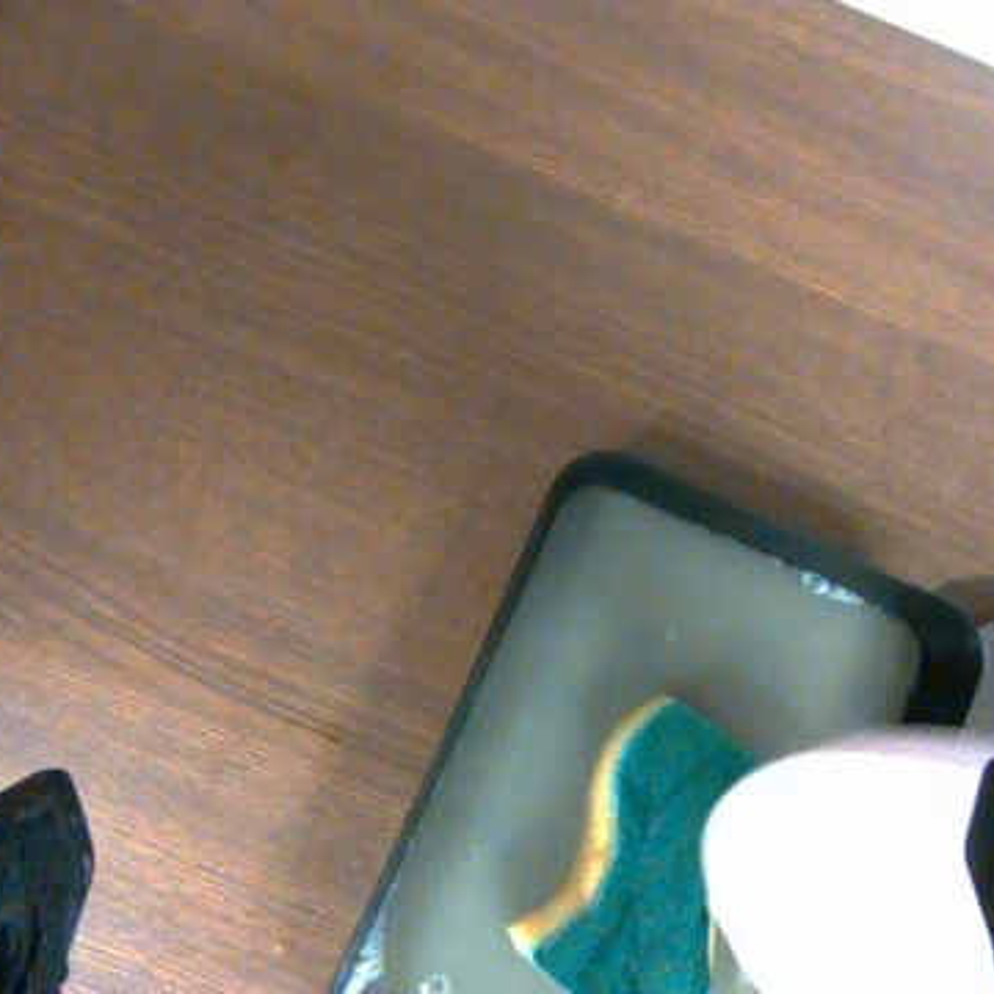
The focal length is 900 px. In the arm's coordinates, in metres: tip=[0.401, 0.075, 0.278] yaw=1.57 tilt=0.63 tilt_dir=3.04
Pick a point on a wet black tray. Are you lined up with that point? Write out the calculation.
Wet black tray: pixel (509, 664)
Spot straight below the gripper: (480, 693)
Gap right in the picture ~ 0.012 m
Gap up in the picture ~ 0.012 m
Picture right, in the arm's axes = (cos(yaw), sin(yaw)) = (cos(1.57), sin(1.57)) = (0.001, 1.000)
Picture up, in the arm's axes = (-sin(yaw), cos(yaw)) = (-1.000, 0.001)
Move = gap right * picture right + gap up * picture up = 0.012 * (0.001, 1.000) + 0.012 * (-1.000, 0.001) = (-0.012, 0.012) m
New position = tip + move = (0.401, 0.075) + (-0.012, 0.012) = (0.389, 0.087) m
Distance to move = sqrt((-0.012)**2 + 0.012**2) = 0.017 m
Lined up (within 0.02 m)? 0.017 < 0.02, so yes
